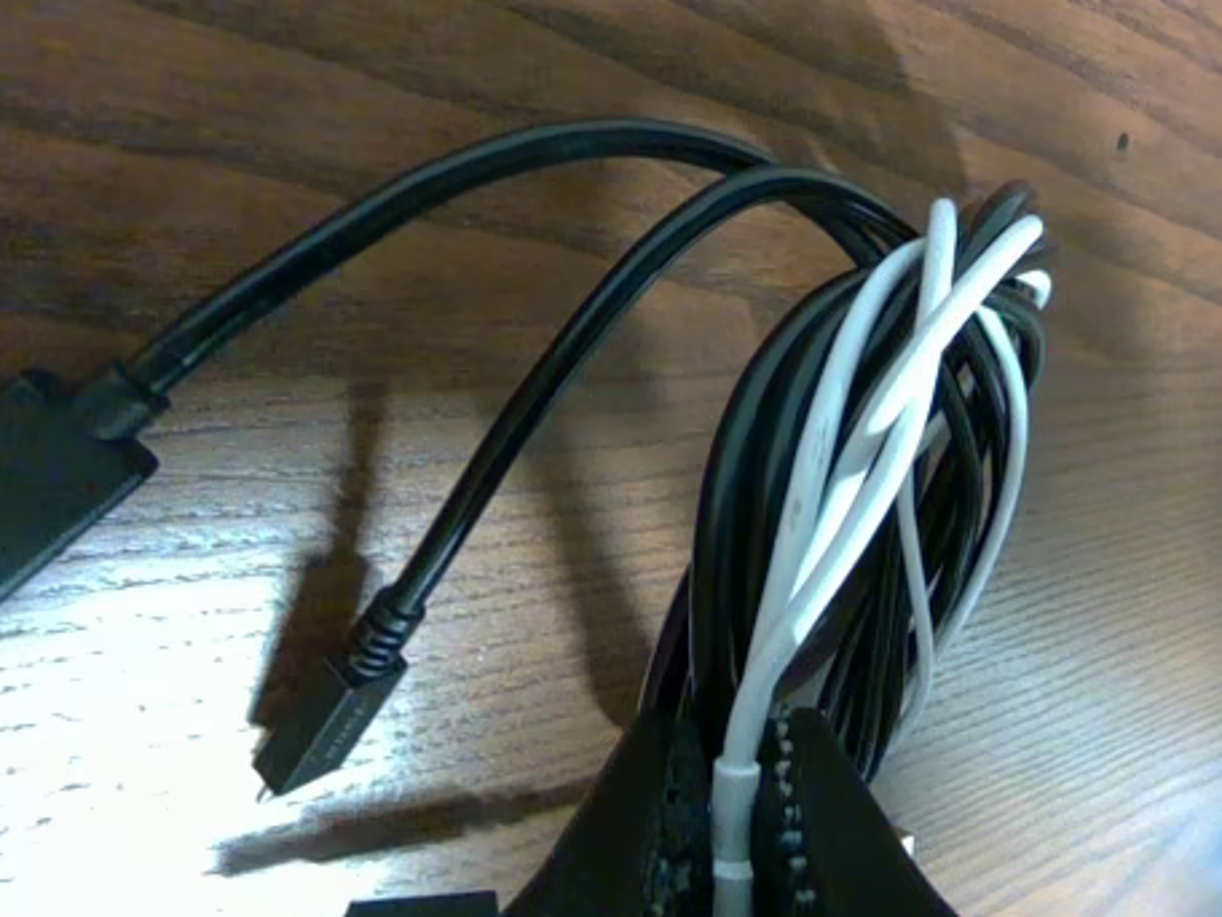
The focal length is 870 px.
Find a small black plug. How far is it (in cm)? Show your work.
Position in the image: (336, 703)
Edge pixels: (272, 792), (356, 674)
Size in the image = sqrt((356 - 272)^2 + (792 - 674)^2) = 145 px
Actual size ≈ 1.9 cm
Depth = focal length * actual size / size in the image = 870 * 1.9 / 145 = 11.4 cm
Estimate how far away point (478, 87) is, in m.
0.11
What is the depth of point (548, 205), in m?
0.12
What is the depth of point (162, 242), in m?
0.09
